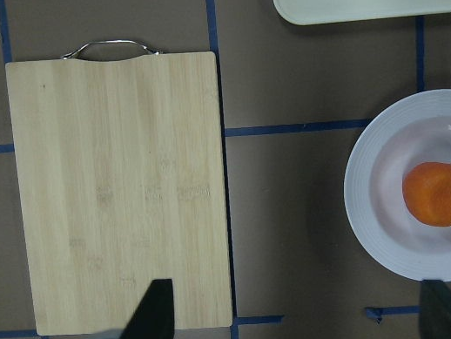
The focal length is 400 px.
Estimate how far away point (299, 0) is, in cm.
46.4
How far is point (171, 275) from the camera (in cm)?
49.6
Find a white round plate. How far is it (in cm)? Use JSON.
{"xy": [447, 125], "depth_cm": 46.6}
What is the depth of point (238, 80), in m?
0.477
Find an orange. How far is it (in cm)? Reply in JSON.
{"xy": [438, 190], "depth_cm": 42.5}
